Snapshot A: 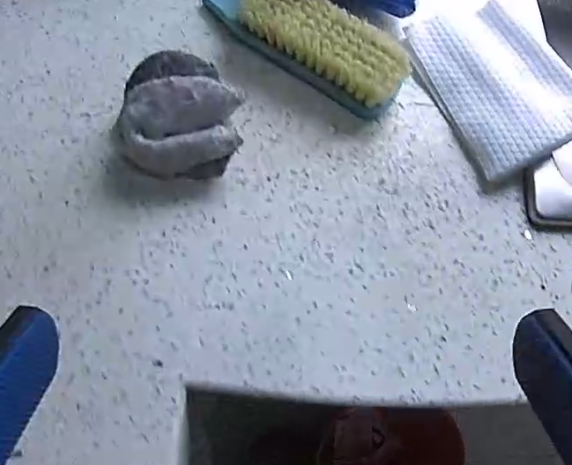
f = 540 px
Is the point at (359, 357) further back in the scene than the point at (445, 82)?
no
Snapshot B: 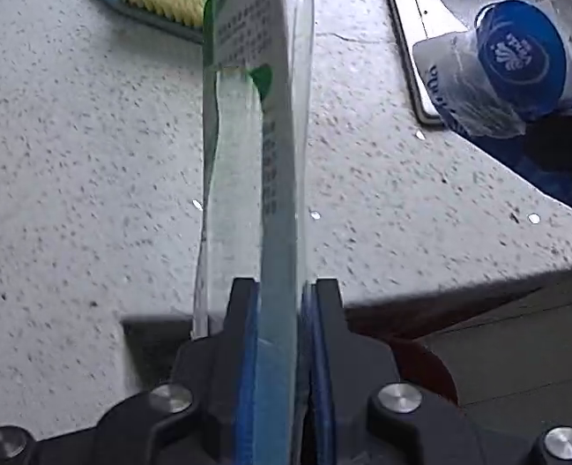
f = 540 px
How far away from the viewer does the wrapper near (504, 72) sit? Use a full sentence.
The depth of the wrapper near (504, 72) is 128mm.
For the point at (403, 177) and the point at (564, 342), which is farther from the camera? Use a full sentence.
Out of the point at (403, 177) and the point at (564, 342), the one further from the camera is the point at (564, 342).
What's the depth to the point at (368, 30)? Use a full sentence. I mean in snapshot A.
The point at (368, 30) sits 246mm from the camera.
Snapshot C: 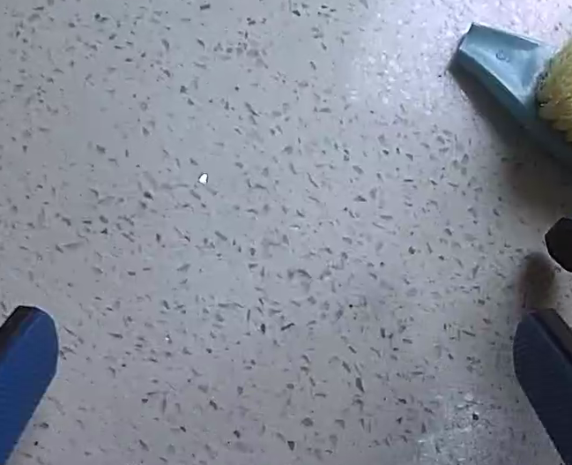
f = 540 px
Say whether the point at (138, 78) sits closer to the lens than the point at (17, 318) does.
no
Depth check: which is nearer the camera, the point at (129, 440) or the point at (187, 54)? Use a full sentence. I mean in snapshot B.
Of the point at (129, 440) and the point at (187, 54), the lower depth value goes to the point at (129, 440).
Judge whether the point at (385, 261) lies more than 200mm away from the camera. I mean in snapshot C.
no
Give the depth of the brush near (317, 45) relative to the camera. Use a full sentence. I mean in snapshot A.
The brush near (317, 45) sits 241mm from the camera.
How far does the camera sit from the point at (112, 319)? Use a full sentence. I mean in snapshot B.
The point at (112, 319) sits 233mm from the camera.
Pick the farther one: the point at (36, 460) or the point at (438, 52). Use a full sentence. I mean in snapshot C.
Of the two, the point at (36, 460) and the point at (438, 52), the farther is the point at (438, 52).
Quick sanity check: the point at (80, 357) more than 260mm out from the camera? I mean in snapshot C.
no
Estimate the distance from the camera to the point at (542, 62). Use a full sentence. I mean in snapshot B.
The z-distance from the camera to the point at (542, 62) is 125mm.
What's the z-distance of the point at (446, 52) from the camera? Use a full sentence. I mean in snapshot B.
The distance from the camera to the point at (446, 52) is 138mm.
